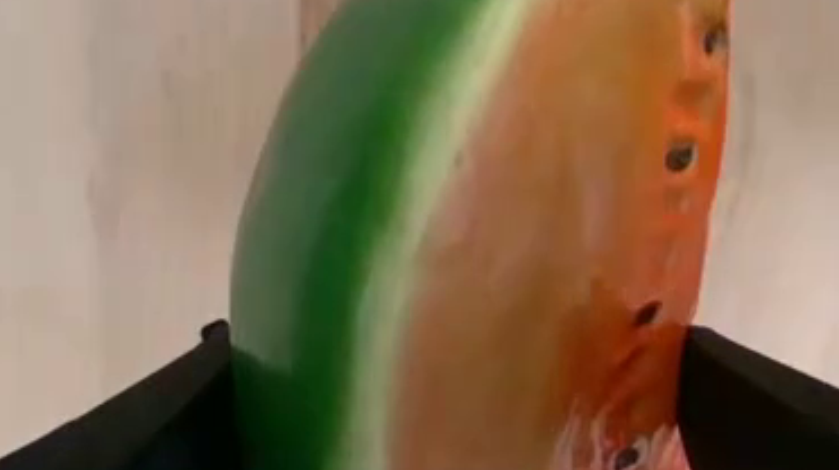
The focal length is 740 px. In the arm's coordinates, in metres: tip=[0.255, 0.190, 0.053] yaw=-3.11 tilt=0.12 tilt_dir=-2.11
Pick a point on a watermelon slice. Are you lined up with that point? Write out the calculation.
Watermelon slice: at (476, 247)
Going straight down, the gripper lands at: (474, 353)
Offset right in the image ≈ -0.005 m
Offset up in the image ≈ 0.025 m
Image right, in the arm's axes = (cos(yaw), sin(yaw)) = (cos(-3.11), sin(-3.11)) = (-1.000, -0.032)
Image up, in the arm's axes = (-sin(yaw), cos(yaw)) = (0.032, -1.000)
Move = offset right × image right + offset up × image up = -0.005 × (-1.000, -0.032) + 0.025 × (0.032, -1.000) = (0.006, -0.025) m
Goal = tip + move = (0.255, 0.190) + (0.006, -0.025) = (0.261, 0.165) m
Length of the move = √(0.006² + (-0.025)²) = 0.026 m
Lined up (within 0.02 m)? 0.026 ≥ 0.02, so no
